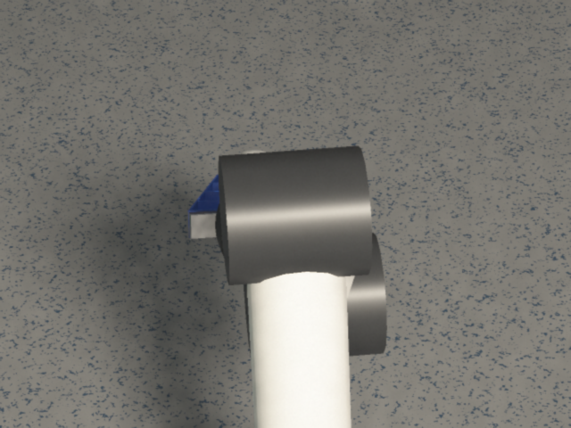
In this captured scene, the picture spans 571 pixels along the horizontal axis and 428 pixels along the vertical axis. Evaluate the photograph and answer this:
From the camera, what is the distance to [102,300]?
1805mm

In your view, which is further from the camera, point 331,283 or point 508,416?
point 508,416

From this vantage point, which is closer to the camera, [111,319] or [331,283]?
[331,283]

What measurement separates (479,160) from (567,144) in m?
0.085

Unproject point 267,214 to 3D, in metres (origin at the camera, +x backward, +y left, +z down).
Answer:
(-1.178, 0.010, 0.000)

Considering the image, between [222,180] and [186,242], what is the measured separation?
68.7 cm

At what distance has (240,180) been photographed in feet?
3.883

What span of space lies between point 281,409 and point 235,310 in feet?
1.836

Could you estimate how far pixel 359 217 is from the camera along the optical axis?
118.1 centimetres

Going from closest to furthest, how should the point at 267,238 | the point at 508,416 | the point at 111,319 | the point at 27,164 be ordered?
the point at 267,238 → the point at 508,416 → the point at 111,319 → the point at 27,164

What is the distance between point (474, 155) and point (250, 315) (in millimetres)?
783

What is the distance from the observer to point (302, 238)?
1.182 metres

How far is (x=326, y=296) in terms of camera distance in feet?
3.964

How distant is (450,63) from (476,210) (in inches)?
10.36

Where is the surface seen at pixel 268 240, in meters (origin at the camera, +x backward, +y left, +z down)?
(-1.180, 0.009, 0.014)

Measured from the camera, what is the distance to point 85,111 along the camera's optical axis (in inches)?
81.30

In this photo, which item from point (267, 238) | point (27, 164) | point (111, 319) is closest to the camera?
point (267, 238)

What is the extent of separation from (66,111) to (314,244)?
915mm

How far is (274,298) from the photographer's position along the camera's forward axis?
1.206 meters

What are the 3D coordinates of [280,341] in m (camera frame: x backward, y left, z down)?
(-1.215, 0.003, 0.070)

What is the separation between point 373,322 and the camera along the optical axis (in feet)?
4.165

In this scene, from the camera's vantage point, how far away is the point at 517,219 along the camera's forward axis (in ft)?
6.211

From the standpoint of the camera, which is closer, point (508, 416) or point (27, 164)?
point (508, 416)
